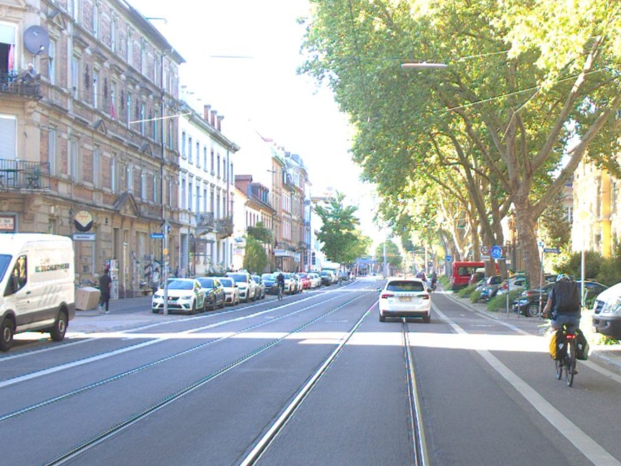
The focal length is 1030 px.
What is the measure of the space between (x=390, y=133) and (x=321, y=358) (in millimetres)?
28949

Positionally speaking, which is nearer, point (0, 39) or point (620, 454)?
point (620, 454)

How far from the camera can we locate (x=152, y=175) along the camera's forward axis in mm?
64270

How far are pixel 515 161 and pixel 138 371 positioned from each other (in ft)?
111

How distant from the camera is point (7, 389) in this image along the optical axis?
15.2 m

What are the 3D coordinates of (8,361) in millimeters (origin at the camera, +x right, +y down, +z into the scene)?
(-5819, 2379, 20570)

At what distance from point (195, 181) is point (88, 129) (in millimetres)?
27096

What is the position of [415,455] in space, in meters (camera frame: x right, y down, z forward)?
(0.91, 1.85, 8.85)

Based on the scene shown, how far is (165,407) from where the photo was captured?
12253 mm

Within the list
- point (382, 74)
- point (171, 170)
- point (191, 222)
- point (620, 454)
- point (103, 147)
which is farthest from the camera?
point (191, 222)

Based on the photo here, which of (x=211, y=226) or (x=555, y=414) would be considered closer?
(x=555, y=414)

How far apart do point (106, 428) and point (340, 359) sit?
28.9ft

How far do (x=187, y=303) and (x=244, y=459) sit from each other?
1386 inches

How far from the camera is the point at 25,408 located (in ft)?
40.6

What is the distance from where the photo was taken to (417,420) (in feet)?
36.5

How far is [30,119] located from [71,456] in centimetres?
3577

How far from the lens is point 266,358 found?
759 inches

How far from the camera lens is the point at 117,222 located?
184ft

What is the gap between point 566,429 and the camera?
34.6 ft

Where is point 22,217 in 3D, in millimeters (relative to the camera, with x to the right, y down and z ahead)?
(-11539, -592, 42986)

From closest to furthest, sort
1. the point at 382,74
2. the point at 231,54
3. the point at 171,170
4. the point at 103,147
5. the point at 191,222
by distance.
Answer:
the point at 231,54 < the point at 382,74 < the point at 103,147 < the point at 171,170 < the point at 191,222

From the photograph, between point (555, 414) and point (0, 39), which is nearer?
point (555, 414)

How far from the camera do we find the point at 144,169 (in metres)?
62.6
